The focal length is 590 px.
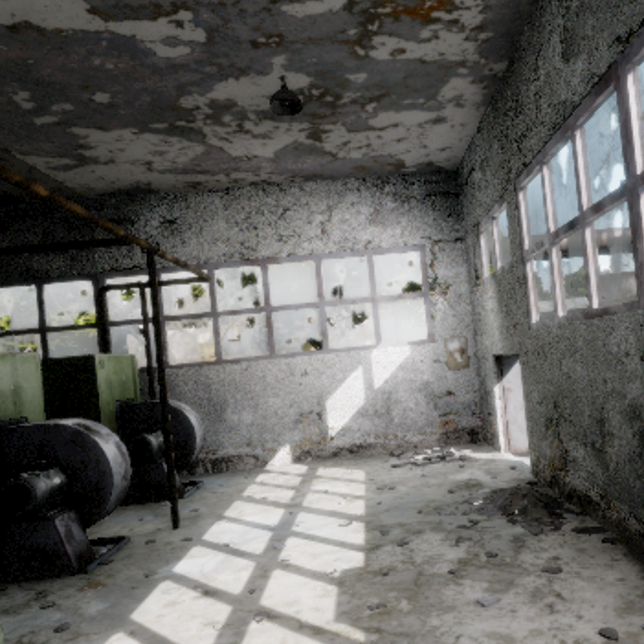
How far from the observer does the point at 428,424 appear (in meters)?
14.3

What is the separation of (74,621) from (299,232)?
403 inches

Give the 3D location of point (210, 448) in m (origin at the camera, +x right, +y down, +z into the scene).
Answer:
(-2.62, 3.11, 14.73)

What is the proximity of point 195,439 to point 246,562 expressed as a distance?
5374 millimetres

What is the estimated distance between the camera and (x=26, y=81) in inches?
371

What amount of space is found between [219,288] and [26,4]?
983 cm

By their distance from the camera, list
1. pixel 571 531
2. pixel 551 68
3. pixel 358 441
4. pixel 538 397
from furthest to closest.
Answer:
pixel 358 441 → pixel 538 397 → pixel 551 68 → pixel 571 531

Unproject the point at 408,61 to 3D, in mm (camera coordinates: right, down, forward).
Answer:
(1385, -4022, 9159)

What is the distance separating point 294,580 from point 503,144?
7717 millimetres

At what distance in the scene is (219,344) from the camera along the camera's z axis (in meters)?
14.9

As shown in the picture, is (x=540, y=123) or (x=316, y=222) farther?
(x=316, y=222)

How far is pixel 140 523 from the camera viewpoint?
1032cm

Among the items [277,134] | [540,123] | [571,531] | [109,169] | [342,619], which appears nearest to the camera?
[342,619]

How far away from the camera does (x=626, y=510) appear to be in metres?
6.09

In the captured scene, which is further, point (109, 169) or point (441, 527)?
point (109, 169)

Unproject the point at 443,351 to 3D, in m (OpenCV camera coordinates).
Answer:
(3.09, 0.75, 14.40)

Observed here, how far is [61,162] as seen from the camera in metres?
12.8

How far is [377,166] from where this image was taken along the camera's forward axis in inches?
553

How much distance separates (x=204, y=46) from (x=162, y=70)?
0.95 metres

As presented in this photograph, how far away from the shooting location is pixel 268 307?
14.9 meters

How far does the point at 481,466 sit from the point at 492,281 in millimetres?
3774

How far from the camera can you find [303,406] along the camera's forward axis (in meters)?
14.6

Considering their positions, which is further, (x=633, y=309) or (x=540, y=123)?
(x=540, y=123)
